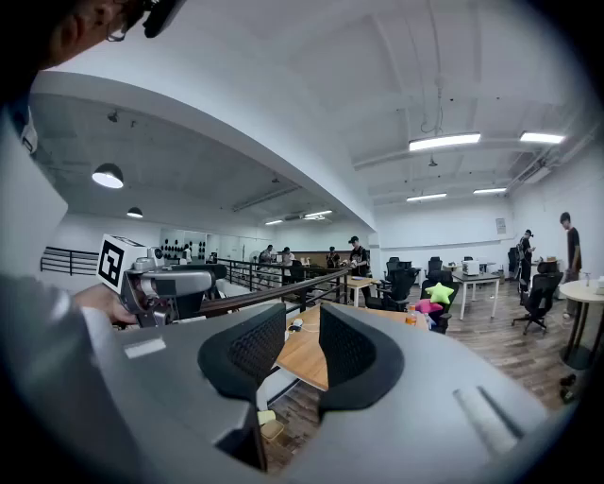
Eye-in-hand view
Operator: What's the distance to the point at (x=419, y=159) from the camera position? A rough figure will do.
Robot: 9 ft
Operator: Estimate depth: the point at (x=293, y=248). A rough figure will do.
Robot: 22 ft
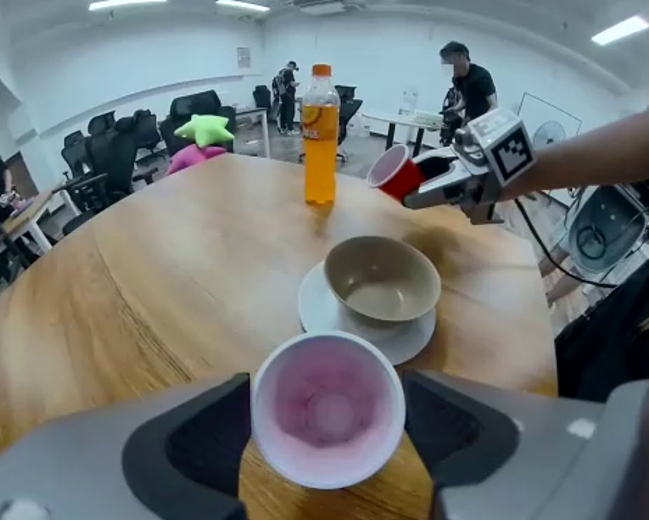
Operator: What's the distance to the point at (x=148, y=172) from the camera position? A rough figure will do.
Robot: 3 ft
Operator: Estimate depth: the point at (x=145, y=168). A rough figure will do.
Robot: 11 ft
